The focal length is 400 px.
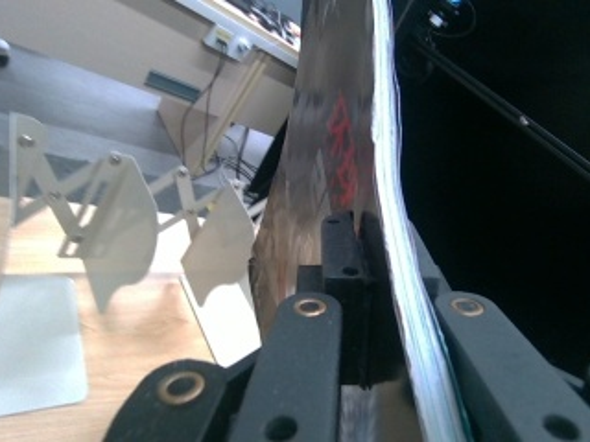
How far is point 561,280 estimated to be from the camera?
3.618 ft

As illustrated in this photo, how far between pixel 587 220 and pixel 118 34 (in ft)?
5.175

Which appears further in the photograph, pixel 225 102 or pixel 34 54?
pixel 34 54

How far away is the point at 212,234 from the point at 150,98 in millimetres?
2074

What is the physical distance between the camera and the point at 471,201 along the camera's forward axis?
4.284 feet

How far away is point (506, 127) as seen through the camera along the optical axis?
122.7 centimetres

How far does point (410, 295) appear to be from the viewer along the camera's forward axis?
0.228 feet

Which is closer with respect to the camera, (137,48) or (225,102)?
(137,48)

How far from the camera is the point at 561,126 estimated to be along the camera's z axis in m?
1.112

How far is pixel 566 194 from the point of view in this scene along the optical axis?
1.099 m

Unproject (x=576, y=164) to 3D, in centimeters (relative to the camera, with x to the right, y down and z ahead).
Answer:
(79.2, -15.8, 106.7)

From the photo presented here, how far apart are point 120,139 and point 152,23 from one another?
59.8 centimetres

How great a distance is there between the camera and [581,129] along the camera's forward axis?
3.522ft

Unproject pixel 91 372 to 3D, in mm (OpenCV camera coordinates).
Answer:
(-180, 136, 367)

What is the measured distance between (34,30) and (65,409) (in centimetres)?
134.8

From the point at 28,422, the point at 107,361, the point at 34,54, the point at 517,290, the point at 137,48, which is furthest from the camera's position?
the point at 34,54

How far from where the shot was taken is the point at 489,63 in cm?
127.5
